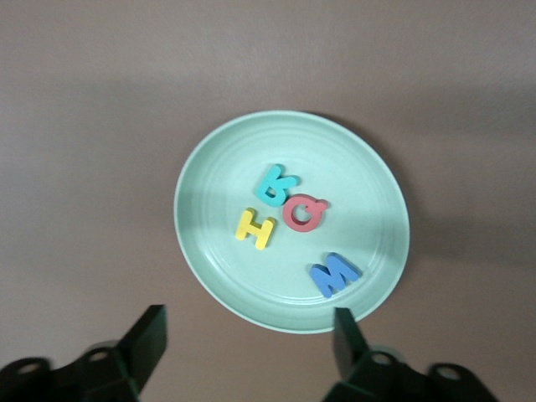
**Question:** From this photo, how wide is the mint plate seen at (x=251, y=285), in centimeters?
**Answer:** around 19.7 centimeters

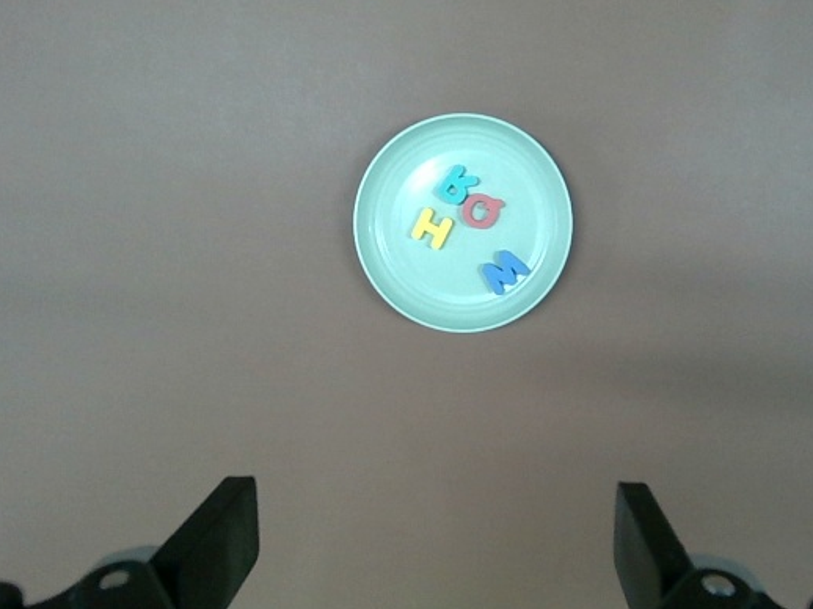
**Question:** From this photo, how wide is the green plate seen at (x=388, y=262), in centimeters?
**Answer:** around 20.0 centimeters

